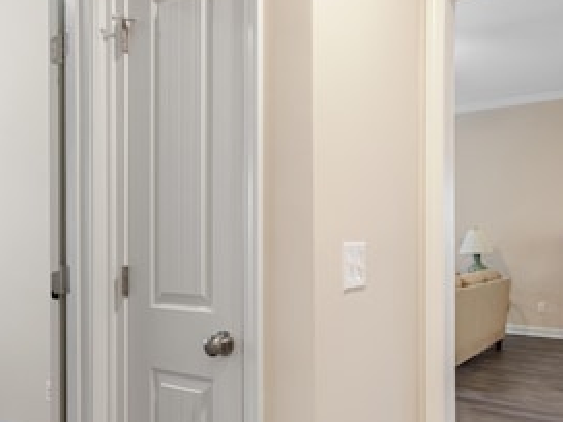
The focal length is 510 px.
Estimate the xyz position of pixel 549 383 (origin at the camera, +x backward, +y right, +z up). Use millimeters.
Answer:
(-4124, 2305, -1481)

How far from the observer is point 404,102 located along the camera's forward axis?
1693 millimetres

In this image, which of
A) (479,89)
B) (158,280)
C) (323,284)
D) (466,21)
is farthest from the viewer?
(479,89)

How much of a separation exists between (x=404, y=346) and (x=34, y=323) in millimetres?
2428

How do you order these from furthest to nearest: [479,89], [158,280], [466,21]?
[479,89], [466,21], [158,280]

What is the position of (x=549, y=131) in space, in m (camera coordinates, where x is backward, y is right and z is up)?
(-6.18, 3.38, 0.98)

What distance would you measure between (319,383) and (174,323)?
49 centimetres

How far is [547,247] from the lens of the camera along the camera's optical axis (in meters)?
6.14

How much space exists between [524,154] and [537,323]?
216 cm

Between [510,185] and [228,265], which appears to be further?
[510,185]

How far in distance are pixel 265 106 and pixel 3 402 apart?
3.12 metres

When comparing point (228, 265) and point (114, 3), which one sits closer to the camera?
point (228, 265)

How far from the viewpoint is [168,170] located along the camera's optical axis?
155 centimetres

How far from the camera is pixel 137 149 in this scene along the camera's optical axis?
5.35 ft

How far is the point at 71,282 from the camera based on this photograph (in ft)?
5.52

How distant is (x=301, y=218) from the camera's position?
1.28 m

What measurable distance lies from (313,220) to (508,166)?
601 centimetres

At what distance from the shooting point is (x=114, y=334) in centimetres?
164

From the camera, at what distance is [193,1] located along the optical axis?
1527 millimetres

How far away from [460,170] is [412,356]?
18.4 ft

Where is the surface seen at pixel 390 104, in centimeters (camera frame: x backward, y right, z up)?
(-161, 35, 33)

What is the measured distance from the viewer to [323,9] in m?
1.31

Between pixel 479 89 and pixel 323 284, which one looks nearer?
pixel 323 284
